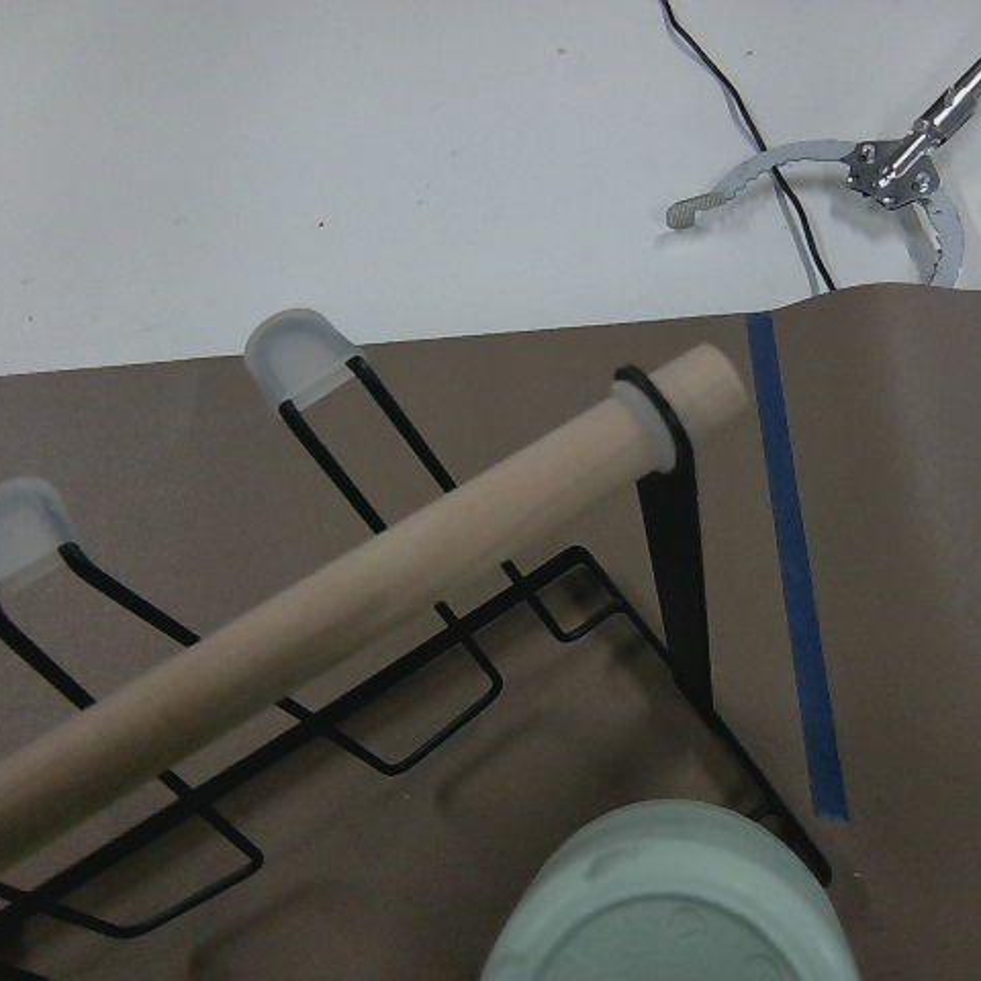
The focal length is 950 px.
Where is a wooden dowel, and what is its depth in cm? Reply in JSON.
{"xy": [225, 679], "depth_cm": 13.8}
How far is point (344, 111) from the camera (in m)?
0.628
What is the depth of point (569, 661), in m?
0.320
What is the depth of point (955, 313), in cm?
37.3
